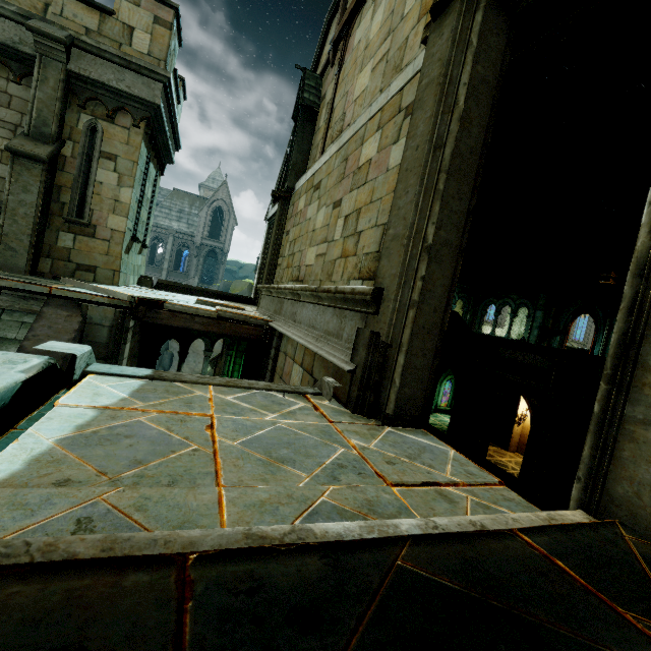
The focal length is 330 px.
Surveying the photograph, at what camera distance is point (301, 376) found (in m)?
4.98

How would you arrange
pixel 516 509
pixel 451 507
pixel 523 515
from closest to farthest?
pixel 523 515
pixel 451 507
pixel 516 509

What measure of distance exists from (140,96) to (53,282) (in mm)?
4523

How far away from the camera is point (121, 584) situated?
0.67m

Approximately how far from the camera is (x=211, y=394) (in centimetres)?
312

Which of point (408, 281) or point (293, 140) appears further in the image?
point (293, 140)

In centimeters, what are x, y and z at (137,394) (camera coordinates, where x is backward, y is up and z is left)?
(-271, -57, 156)

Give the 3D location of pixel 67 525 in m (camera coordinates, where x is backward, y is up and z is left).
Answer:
(-1.22, -0.75, 0.97)

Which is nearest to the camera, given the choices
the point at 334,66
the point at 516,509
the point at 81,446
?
the point at 81,446

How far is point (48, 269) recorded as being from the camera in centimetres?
722

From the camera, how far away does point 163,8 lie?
23.9ft

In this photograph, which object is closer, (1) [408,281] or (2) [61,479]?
(2) [61,479]

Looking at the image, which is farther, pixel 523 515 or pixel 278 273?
pixel 278 273

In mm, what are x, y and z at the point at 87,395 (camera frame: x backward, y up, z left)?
(-2477, -530, 1807)

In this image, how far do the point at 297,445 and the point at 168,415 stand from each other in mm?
1003

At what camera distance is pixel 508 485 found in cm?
1022

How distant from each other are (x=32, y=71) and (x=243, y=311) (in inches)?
256

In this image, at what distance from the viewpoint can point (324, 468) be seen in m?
2.12

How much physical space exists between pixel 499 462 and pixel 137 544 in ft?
54.9

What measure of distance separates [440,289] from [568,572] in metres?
2.59

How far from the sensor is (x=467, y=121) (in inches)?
125

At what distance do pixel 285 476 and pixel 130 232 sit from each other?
27.8 ft

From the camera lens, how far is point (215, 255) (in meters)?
53.4
